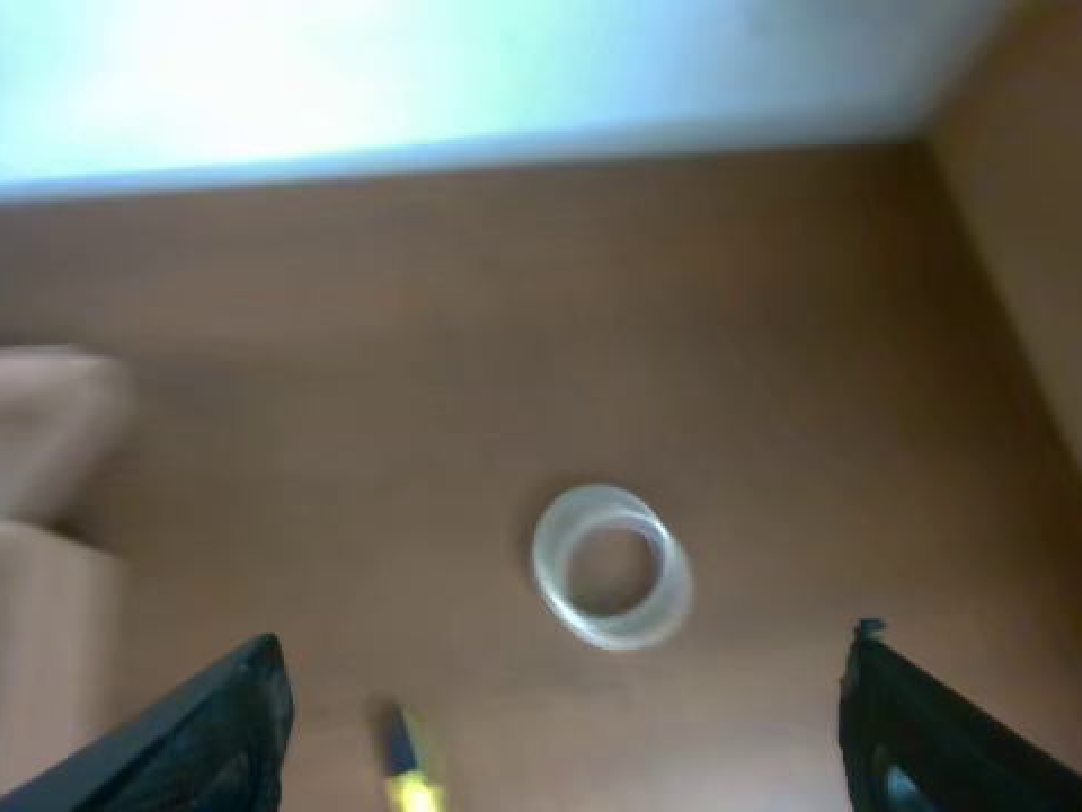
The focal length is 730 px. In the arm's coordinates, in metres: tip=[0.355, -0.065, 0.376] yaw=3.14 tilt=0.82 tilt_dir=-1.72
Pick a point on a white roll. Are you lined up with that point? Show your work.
White roll: pixel (596, 508)
Going straight down, the gripper lands at: (471, 687)
Error right in the image ≈ 0.079 m
Error up in the image ≈ 0.114 m
Image right, in the arm's axes = (cos(yaw), sin(yaw)) = (cos(3.14), sin(3.14)) = (-1.000, 0.002)
Image up, in the arm's axes = (-sin(yaw), cos(yaw)) = (-0.002, -1.000)
Move = error right × image right + error up × image up = 0.079 × (-1.000, 0.002) + 0.114 × (-0.002, -1.000) = (-0.079, -0.114) m
New position = tip + move = (0.355, -0.065) + (-0.079, -0.114) = (0.276, -0.179) m
Length of the move = √((-0.079)² + (-0.114)²) = 0.139 m
Lined up (within 0.02 m)? 0.139 ≥ 0.02, so no
